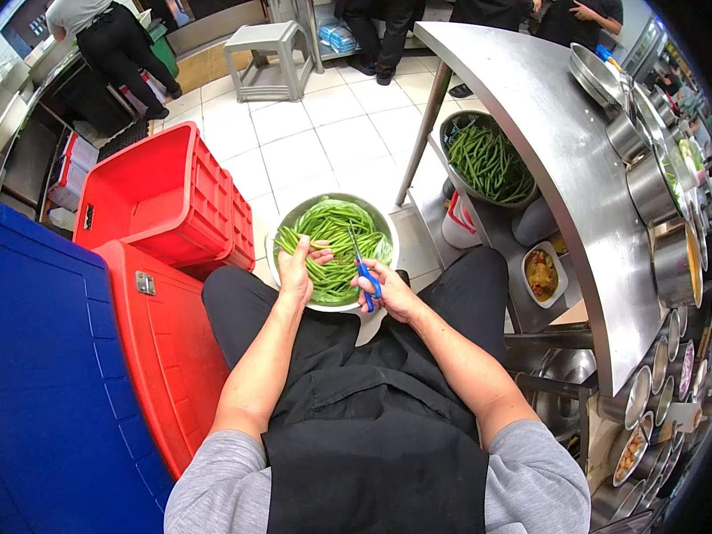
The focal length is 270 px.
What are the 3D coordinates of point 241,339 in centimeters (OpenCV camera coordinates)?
(-21.8, 14.1, 48.1)

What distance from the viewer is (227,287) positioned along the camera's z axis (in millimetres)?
509

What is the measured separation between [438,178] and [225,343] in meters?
0.929

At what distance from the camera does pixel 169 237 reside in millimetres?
572

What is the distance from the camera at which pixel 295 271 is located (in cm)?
49.5

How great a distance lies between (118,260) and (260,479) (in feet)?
1.593

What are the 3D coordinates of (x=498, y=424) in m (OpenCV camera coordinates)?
(0.223, 0.234, 0.322)

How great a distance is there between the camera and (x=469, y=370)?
42.1 centimetres

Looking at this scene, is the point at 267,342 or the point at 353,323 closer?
the point at 267,342

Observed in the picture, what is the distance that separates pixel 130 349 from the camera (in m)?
0.362

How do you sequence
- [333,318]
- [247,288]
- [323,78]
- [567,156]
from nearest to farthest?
[567,156], [247,288], [333,318], [323,78]

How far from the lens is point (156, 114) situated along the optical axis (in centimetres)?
112.8

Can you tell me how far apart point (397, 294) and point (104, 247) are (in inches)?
24.09

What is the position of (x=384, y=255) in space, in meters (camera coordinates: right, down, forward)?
(0.065, -0.027, 0.628)

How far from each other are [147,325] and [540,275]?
895mm

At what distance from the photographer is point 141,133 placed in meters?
1.120

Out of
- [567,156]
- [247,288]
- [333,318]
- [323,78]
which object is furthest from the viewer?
[323,78]

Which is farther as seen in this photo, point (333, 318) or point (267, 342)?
point (333, 318)

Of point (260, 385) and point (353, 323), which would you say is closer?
point (260, 385)

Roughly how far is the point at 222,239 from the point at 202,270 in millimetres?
237

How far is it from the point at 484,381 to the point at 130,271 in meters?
0.712

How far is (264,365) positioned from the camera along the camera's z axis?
42.7cm

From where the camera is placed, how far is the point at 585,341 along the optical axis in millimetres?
355
